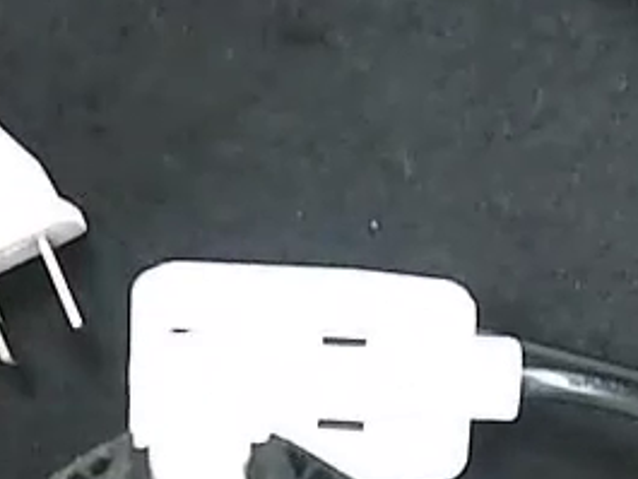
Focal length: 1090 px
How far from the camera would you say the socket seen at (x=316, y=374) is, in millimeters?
142 mm.

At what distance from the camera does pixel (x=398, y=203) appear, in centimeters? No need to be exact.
17 cm.

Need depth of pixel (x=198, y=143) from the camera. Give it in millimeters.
173 mm.

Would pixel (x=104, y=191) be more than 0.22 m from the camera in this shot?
No.

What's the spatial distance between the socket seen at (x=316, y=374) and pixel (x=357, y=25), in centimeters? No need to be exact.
6 cm.

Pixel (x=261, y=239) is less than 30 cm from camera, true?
Yes.

